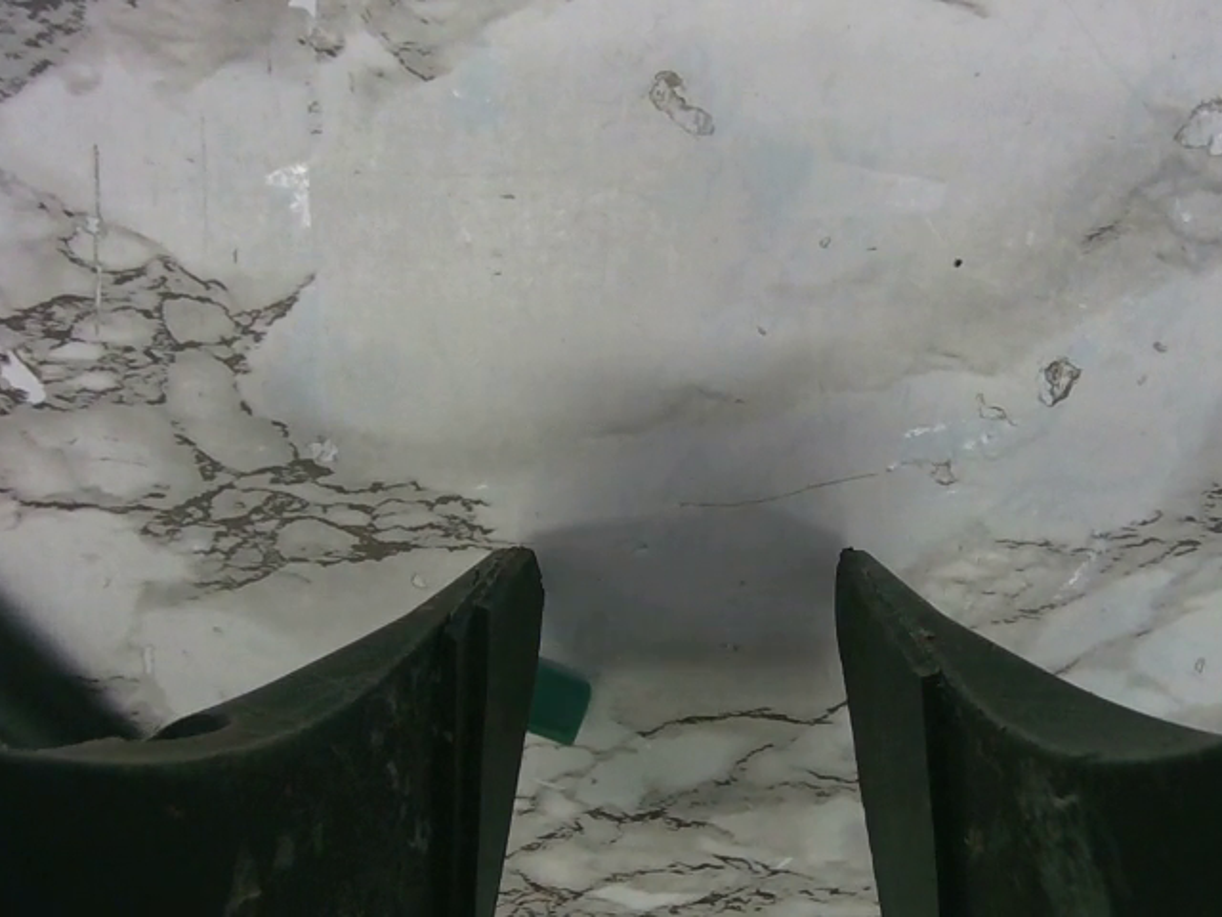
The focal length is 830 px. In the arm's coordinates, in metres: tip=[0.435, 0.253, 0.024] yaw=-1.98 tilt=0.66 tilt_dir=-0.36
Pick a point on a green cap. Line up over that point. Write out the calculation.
Green cap: at (558, 702)
Going straight down, the gripper lands at: (687, 559)
Offset right in the picture ≈ -0.025 m
Offset up in the picture ≈ -0.030 m
Picture right, in the arm's axes = (cos(yaw), sin(yaw)) = (cos(-1.98), sin(-1.98)) = (-0.398, -0.917)
Picture up, in the arm's axes = (-sin(yaw), cos(yaw)) = (0.917, -0.398)
Move = offset right × picture right + offset up × picture up = -0.025 × (-0.398, -0.917) + (-0.030) × (0.917, -0.398) = (-0.018, 0.035) m
Target = tip + move = (0.435, 0.253) + (-0.018, 0.035) = (0.417, 0.288) m
Distance to move = √((-0.018)² + 0.035²) = 0.039 m
Lined up already (within 0.02 m)? 0.039 ≥ 0.02, so no
